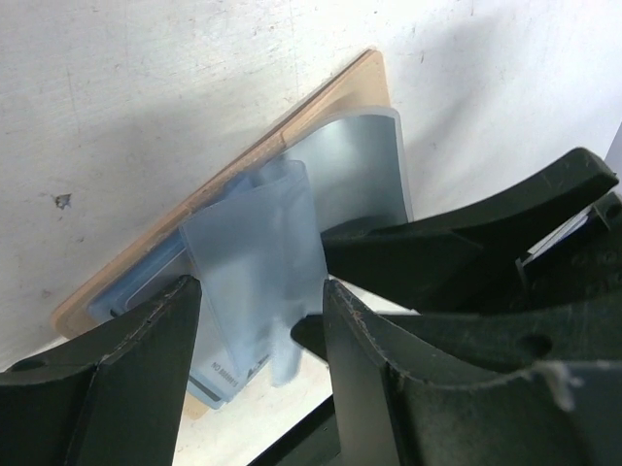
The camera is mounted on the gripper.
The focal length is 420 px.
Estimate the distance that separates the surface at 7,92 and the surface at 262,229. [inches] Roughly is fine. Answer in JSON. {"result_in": 4}
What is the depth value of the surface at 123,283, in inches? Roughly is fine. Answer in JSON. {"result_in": 5}
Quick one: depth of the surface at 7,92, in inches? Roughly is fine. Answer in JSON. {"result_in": 4}
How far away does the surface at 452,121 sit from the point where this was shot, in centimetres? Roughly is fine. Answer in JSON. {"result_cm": 25}
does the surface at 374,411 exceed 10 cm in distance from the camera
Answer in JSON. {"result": false}
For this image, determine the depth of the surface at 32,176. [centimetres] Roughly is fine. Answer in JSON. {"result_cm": 11}
